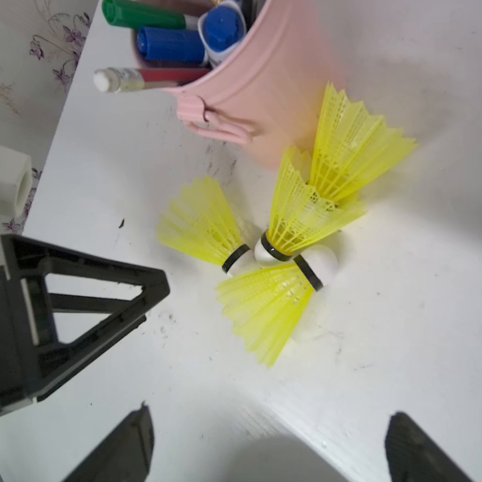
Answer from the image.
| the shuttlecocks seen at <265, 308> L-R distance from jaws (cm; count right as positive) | 0.3 |
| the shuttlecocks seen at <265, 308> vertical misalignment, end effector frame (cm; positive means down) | 3.4 |
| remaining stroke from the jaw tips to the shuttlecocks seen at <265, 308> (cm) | 10.5 |
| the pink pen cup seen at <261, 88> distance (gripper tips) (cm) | 14.0 |
